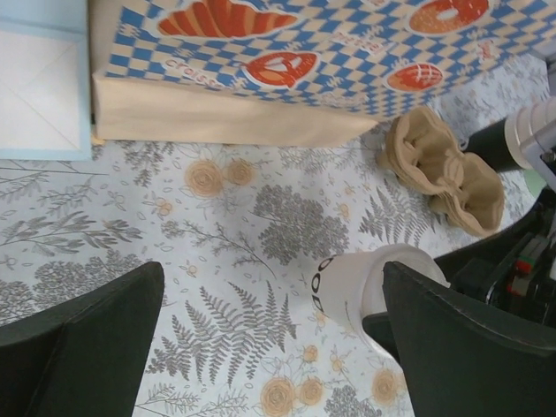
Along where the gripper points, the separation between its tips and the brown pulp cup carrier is 28 cm.
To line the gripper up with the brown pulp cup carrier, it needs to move 22 cm to the right.
